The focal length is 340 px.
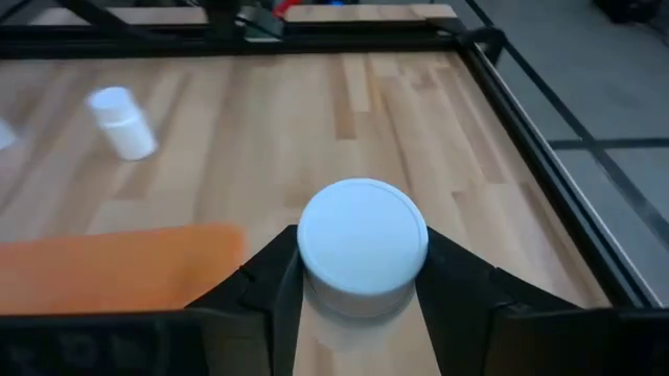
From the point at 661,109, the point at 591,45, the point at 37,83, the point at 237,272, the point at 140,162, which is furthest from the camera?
the point at 591,45

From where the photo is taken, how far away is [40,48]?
1.666 ft

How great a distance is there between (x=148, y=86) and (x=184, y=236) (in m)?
0.326

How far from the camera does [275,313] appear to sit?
0.220 feet

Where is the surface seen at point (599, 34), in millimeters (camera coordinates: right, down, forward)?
(1991, -1133, 2502)

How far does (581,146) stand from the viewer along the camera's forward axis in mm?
1704

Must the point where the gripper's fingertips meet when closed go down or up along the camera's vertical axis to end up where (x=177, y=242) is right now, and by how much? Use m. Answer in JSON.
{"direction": "down", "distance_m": 0.021}

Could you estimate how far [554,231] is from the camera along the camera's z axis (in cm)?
31.8

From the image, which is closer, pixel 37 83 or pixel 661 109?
pixel 37 83

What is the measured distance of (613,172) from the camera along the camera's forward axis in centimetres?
158.5

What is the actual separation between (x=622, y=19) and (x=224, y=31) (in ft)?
10.674

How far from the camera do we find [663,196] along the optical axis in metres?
1.495

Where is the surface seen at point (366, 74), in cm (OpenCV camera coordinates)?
(5.1, -16.5, 49.7)

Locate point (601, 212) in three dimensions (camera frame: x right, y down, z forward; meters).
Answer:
(1.152, 0.107, 1.436)

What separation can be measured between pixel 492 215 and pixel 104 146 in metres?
0.429

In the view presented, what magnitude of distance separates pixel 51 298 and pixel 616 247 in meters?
0.467

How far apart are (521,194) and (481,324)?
13.01 inches

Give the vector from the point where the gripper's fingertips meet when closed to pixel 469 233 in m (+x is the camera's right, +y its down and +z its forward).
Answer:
(0.118, 0.024, 0.206)

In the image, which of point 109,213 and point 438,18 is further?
point 438,18

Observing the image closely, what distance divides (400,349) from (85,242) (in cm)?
23.7

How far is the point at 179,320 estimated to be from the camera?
36mm

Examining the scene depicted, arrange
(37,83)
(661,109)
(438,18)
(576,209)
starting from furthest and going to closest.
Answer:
(661,109) → (438,18) → (37,83) → (576,209)

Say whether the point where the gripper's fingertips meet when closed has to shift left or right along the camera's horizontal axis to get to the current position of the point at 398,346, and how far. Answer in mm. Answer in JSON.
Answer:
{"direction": "right", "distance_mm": 39}

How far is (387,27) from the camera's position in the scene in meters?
0.561

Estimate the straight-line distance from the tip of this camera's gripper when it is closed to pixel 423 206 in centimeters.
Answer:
24.1

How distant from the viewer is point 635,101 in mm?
1958
